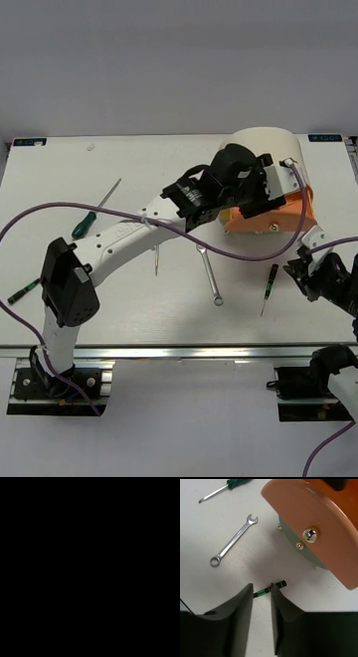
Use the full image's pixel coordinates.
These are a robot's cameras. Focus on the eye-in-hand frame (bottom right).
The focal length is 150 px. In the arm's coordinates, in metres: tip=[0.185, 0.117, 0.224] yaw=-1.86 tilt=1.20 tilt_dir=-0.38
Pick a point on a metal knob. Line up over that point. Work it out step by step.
Metal knob: at (309, 534)
Going straight down, the gripper lands at: (243, 603)
Error right in the picture ≈ 0.064 m
Error up in the picture ≈ 0.074 m
Picture right, in the arm's axes = (cos(yaw), sin(yaw)) = (cos(-1.86), sin(-1.86)) = (-0.285, -0.958)
Picture up, in the arm's axes = (-sin(yaw), cos(yaw)) = (0.958, -0.285)
Move = error right × picture right + error up × picture up = 0.064 × (-0.285, -0.958) + 0.074 × (0.958, -0.285) = (0.053, -0.082) m
Goal = tip + move = (0.185, 0.117) + (0.053, -0.082) = (0.238, 0.035) m
Length of the move = √(0.053² + (-0.082)²) = 0.098 m
Already lined up (within 0.02 m)? 0.098 ≥ 0.02, so no
